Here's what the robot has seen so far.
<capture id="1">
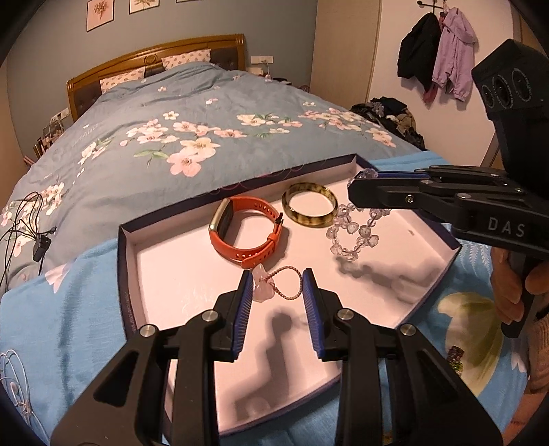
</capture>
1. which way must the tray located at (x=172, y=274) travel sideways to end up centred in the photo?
right
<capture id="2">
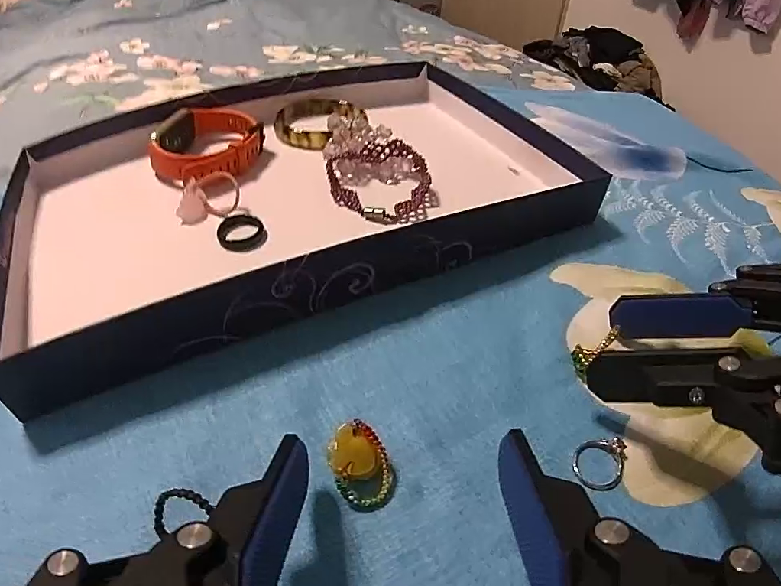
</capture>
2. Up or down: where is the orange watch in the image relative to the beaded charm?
up
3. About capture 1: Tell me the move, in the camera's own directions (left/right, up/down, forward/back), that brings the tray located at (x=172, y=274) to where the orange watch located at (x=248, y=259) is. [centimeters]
6.9 to the right; 1.7 up; 0.0 back
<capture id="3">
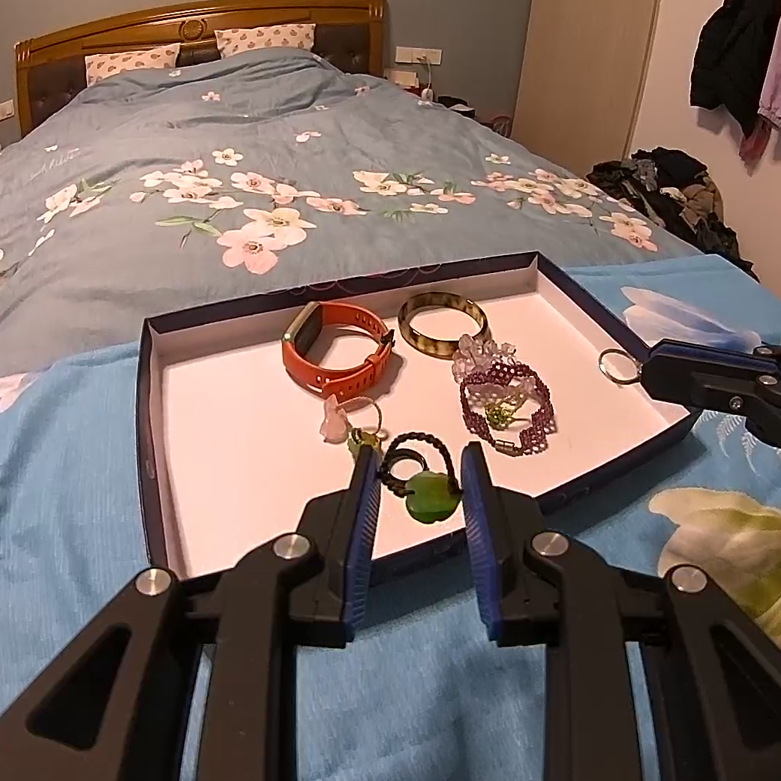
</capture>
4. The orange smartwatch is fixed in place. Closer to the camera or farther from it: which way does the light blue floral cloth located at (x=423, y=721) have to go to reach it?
farther
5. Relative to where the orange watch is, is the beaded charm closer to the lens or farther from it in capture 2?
closer
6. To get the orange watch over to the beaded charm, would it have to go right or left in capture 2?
right
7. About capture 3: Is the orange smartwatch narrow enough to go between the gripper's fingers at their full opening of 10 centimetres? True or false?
true
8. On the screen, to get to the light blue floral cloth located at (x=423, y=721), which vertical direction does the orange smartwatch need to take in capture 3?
down
